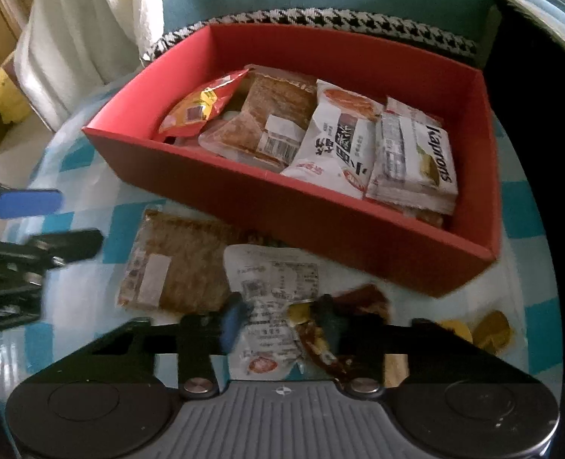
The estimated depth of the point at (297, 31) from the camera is 22cm.
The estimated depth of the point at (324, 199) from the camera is 12cm.
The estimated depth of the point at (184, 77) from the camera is 25cm.
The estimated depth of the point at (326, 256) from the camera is 18cm.
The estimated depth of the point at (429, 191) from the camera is 16cm.
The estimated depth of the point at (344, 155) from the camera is 19cm.
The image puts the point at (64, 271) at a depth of 20cm.
